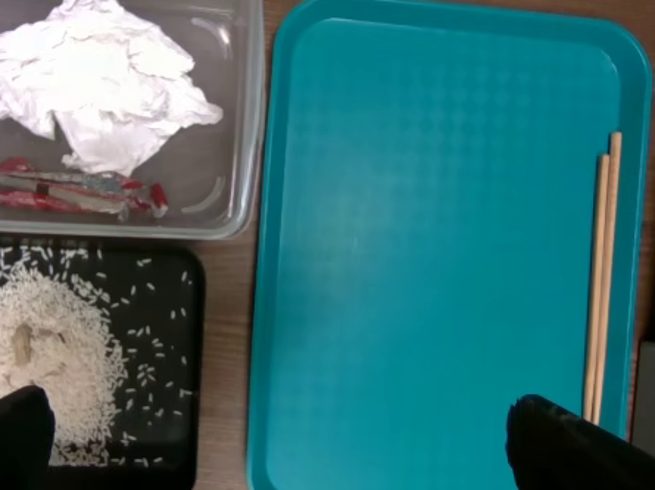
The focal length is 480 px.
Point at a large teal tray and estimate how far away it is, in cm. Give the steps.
Position in the image: (449, 105)
Edges: (259, 247), (635, 276)
Apparent span = sqrt((635 - 259)^2 + (276 - 247)^2) = 377 px
True span: about 30.4 cm
Distance from the camera = focal length * true span / apparent span = 480 * 30.4 / 377 = 38.7 cm
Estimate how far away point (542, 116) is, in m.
0.388
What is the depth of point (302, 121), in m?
0.373
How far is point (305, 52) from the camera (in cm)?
37.2
